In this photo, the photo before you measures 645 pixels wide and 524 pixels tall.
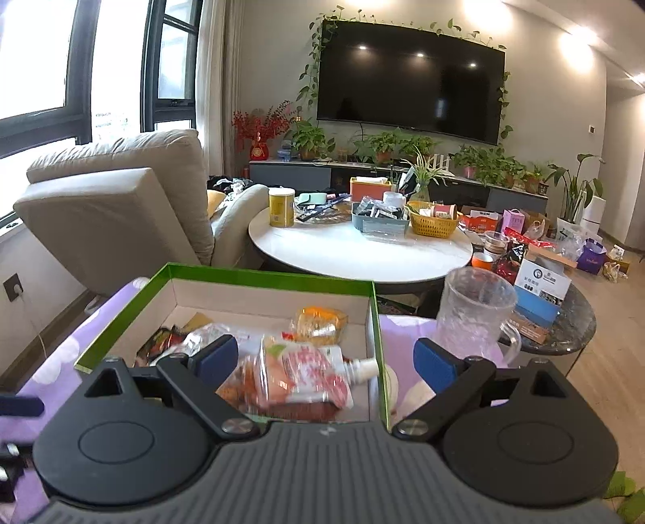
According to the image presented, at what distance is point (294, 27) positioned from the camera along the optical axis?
1848 mm

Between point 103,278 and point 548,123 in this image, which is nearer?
point 103,278

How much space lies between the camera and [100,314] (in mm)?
347

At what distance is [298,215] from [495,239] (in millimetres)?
661

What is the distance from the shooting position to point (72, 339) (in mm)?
291

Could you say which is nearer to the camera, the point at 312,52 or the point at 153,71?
the point at 153,71

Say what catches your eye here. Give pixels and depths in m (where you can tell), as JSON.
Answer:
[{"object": "pink spouted pouch", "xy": [307, 374], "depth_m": 0.214}, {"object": "orange packet", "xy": [320, 325], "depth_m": 0.288}, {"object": "clear plastic jug", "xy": [471, 314]}, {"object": "beige sofa", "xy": [120, 202], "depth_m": 0.456}, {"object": "round white table", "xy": [355, 250], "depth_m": 0.823}, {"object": "green cardboard box", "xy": [262, 279], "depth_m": 0.361}]

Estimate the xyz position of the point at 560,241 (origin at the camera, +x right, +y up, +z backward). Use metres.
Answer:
(2.004, 0.236, -1.968)

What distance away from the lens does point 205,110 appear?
74.11 inches

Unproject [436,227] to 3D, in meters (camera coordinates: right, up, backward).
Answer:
(0.358, 0.136, -0.920)

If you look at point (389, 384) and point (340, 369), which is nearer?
point (340, 369)

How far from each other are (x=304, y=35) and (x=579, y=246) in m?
2.736

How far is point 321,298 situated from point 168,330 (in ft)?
0.624

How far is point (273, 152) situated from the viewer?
2.342 meters

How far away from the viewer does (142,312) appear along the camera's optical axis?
12.04 inches

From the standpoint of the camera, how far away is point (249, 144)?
230.3cm

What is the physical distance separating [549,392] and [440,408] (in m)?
0.039

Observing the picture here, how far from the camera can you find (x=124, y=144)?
1.681 feet
